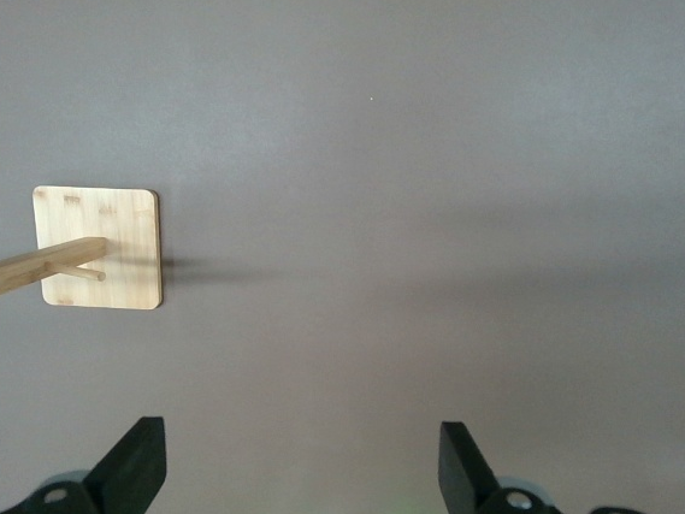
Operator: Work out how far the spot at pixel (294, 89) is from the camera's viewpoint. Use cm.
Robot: 57.3cm
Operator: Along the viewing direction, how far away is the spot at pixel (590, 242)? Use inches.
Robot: 23.9in
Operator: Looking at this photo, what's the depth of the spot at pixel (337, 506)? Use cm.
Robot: 68.5cm
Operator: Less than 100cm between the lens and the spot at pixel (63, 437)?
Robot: yes
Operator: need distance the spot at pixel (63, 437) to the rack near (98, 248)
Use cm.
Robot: 30.9cm
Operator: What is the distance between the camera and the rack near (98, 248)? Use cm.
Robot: 57.9cm
